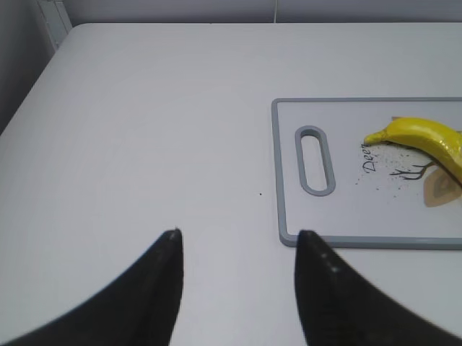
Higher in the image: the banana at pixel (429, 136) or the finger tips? the banana at pixel (429, 136)
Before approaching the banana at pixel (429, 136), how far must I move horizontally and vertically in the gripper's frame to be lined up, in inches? right by 8.8 and down by 1.7
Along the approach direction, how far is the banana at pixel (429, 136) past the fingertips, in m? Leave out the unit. 0.298
